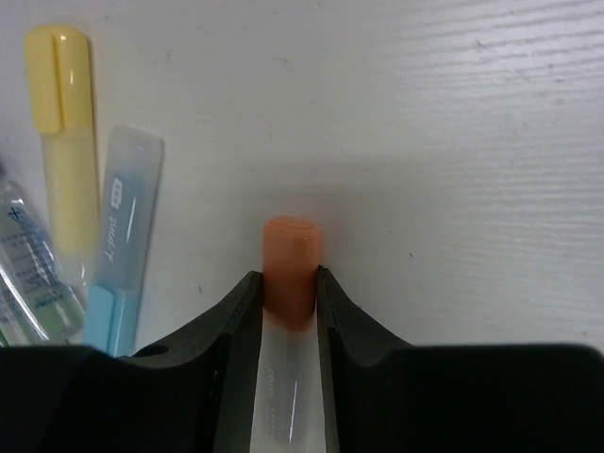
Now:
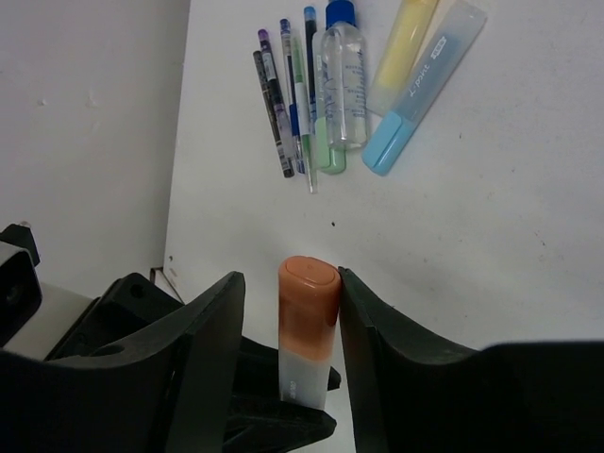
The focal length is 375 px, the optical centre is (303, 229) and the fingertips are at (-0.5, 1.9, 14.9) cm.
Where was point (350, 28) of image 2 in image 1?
out of view
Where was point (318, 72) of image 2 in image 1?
out of view
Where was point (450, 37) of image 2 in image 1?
[125, 178]
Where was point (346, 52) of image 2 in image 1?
out of view
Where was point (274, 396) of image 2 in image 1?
out of view
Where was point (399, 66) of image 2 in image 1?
[78, 222]
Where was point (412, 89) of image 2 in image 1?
[108, 250]
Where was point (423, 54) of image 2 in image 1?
[103, 201]
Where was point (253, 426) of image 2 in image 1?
out of view
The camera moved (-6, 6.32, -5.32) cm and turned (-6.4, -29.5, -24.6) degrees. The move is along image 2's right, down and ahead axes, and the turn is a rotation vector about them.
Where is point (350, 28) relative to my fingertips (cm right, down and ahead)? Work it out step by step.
In image 1: out of view, so can't triangulate
Depth ≈ 27.3 cm
Right of the camera ≈ 3.5 cm
Down from the camera ≈ -14.8 cm
From the fingertips = (right, down, depth) - fingertips = (3.5, -14.8, 27.3) - (-0.5, 1.9, 14.9) = (4.0, -16.7, 12.4) cm
Between the fingers? no
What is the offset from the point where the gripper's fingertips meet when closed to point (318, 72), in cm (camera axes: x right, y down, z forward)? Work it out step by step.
In image 1: out of view, so can't triangulate
Depth ≈ 30.8 cm
Right of the camera = (x - centre x) * depth / focal length = (318 - 303) * 30.8 / 375 = 1.2 cm
Down from the camera = (y - centre y) * depth / focal length = (72 - 229) * 30.8 / 375 = -12.9 cm
From the fingertips = (right, down, depth) - fingertips = (1.2, -12.9, 30.8) - (-0.5, 1.9, 14.9) = (1.7, -14.8, 15.9) cm
Between the fingers? no
